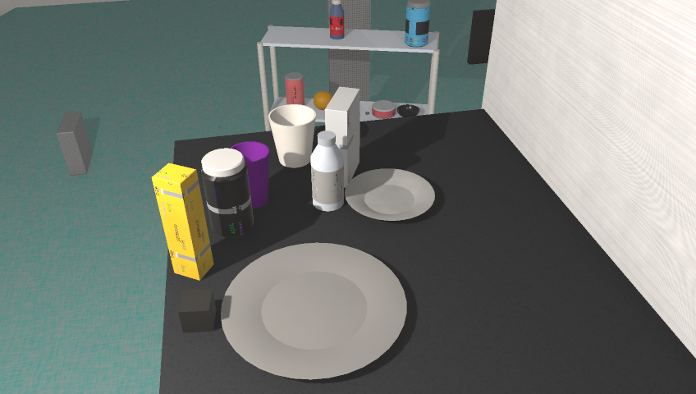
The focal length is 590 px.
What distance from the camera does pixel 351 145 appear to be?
1.076 metres

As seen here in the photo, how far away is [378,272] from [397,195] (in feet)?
0.702

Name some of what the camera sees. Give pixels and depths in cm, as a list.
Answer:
- box [183, 220]: 83.3 cm
- jar [227, 192]: 92.1 cm
- plate [389, 194]: 107.0 cm

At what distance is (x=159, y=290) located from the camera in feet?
7.195

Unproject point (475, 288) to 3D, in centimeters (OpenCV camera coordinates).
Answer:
(19.0, 13.6, 88.2)

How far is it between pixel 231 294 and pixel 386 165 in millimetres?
439

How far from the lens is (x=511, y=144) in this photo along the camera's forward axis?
122.2 cm

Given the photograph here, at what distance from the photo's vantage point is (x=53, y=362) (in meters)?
1.930

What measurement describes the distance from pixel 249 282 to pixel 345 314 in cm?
15.4

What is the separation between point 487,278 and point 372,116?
1293 millimetres

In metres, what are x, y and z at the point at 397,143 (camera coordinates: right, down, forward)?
(0.103, -0.111, 1.226)

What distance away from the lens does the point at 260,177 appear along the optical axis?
3.309 feet

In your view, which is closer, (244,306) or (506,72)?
(244,306)

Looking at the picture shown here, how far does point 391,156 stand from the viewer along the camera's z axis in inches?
46.65

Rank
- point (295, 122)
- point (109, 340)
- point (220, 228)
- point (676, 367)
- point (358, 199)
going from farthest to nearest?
point (109, 340)
point (295, 122)
point (358, 199)
point (220, 228)
point (676, 367)

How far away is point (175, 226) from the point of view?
2.778 feet

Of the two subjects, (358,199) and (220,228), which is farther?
(358,199)

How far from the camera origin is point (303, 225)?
100.6 cm
